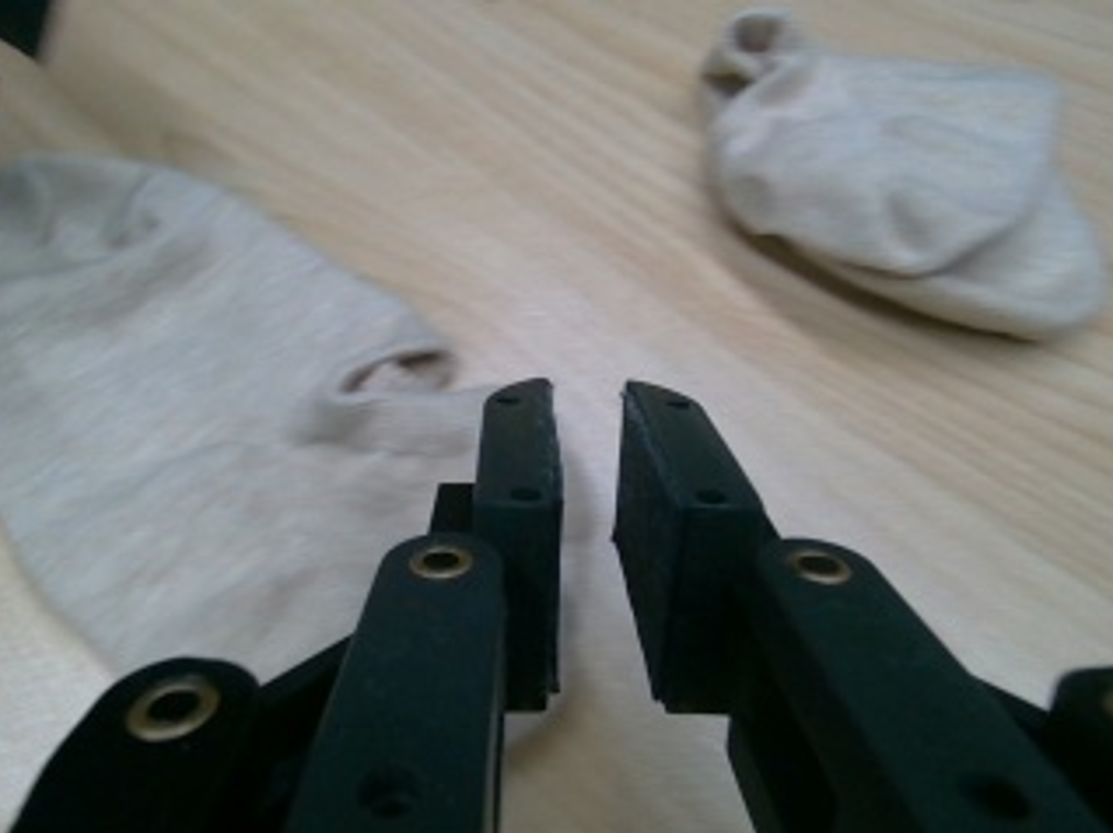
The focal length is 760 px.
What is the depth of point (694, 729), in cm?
12.1
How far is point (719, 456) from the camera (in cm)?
8.3
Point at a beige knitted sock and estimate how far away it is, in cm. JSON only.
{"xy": [883, 166], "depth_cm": 15.7}
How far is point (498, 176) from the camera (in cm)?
19.1
